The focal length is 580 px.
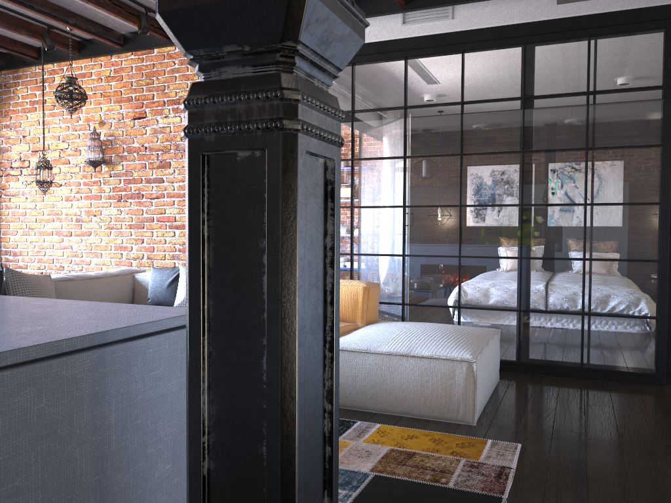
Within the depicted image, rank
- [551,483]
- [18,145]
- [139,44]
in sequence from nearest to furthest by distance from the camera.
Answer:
[551,483] → [139,44] → [18,145]

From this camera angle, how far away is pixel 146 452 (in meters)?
0.91

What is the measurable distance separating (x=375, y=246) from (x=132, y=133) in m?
2.43

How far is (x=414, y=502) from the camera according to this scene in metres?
2.10

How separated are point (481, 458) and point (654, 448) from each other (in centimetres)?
85

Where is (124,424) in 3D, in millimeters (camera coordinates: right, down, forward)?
(-314, 252, 863)

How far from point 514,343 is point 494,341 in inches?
24.7

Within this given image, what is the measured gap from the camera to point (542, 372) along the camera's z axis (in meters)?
4.07

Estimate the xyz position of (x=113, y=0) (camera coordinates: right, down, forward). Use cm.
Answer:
(-165, -189, 431)

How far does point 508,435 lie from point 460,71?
2629 millimetres

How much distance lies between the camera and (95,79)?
5311mm

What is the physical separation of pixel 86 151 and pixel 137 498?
4.88 metres

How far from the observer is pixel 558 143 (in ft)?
13.1

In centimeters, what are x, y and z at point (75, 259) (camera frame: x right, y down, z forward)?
(-246, 4, 549)

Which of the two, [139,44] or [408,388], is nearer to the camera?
[408,388]

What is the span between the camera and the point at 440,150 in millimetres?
4315

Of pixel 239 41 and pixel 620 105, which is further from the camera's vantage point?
pixel 620 105

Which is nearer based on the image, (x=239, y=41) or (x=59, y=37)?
(x=239, y=41)

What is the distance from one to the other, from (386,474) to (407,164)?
2.63 m

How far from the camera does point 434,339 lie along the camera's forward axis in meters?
3.27

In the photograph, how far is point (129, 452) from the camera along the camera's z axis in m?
0.87

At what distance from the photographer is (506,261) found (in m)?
4.16

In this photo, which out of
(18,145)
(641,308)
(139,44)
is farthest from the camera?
(18,145)
